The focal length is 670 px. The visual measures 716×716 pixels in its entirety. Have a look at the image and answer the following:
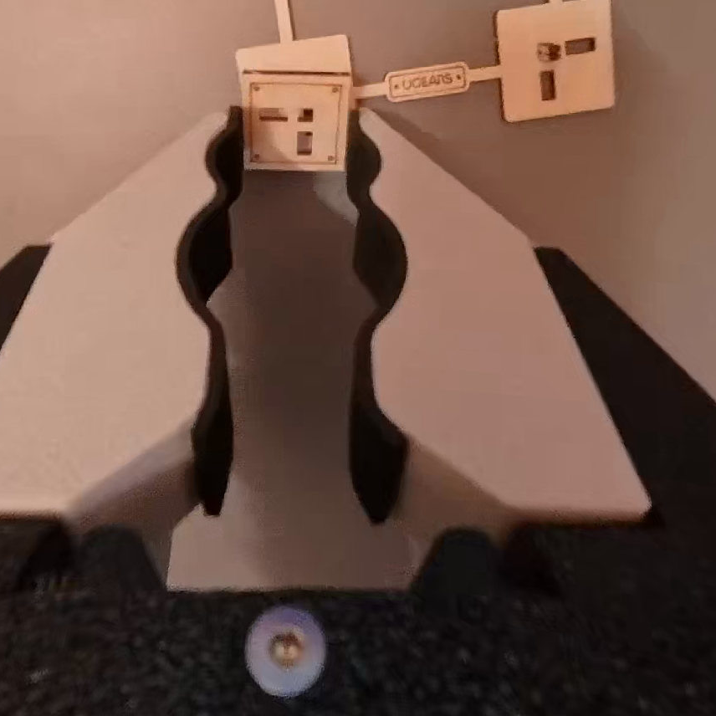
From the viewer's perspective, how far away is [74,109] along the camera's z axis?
0.461 feet

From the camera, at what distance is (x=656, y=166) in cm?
16.2

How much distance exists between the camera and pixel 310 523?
194 millimetres

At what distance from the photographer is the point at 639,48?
0.491 feet

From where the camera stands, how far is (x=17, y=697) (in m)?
0.053

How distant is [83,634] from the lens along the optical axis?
56 mm

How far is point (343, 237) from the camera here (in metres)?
0.161

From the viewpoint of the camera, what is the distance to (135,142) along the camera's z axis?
0.146 meters

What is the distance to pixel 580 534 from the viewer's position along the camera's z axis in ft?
0.230
